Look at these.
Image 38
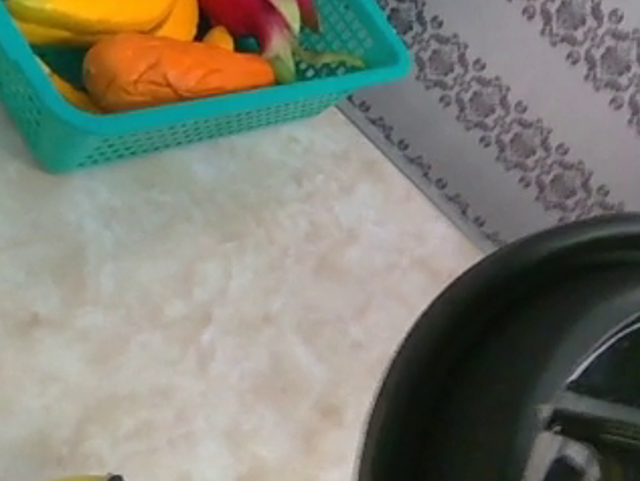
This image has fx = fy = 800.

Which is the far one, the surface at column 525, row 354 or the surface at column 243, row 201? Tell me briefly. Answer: The surface at column 243, row 201, by depth.
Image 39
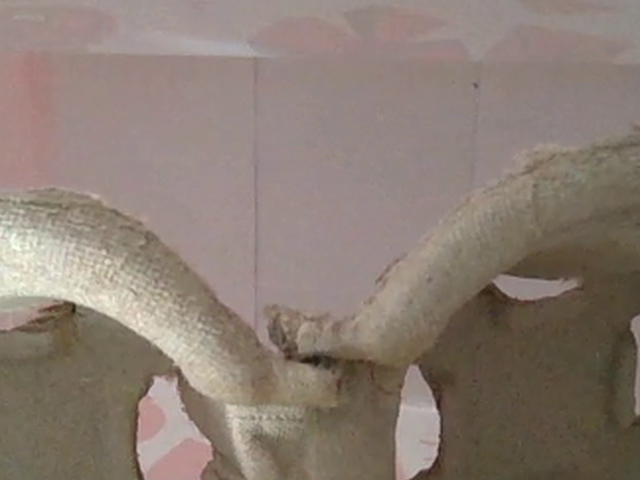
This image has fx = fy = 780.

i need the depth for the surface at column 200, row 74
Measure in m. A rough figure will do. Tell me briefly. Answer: Somewhere near 0.23m.
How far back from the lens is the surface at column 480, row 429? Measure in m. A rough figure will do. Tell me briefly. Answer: The camera is 0.11m from the surface at column 480, row 429.
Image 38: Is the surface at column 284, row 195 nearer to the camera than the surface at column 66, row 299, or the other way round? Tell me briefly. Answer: the surface at column 66, row 299
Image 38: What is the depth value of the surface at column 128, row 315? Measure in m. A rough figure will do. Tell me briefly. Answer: Roughly 0.56m.
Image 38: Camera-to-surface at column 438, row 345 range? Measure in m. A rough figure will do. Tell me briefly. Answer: Close to 0.12m.
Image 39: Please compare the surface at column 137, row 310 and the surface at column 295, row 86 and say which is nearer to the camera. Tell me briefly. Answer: That would be the surface at column 137, row 310.
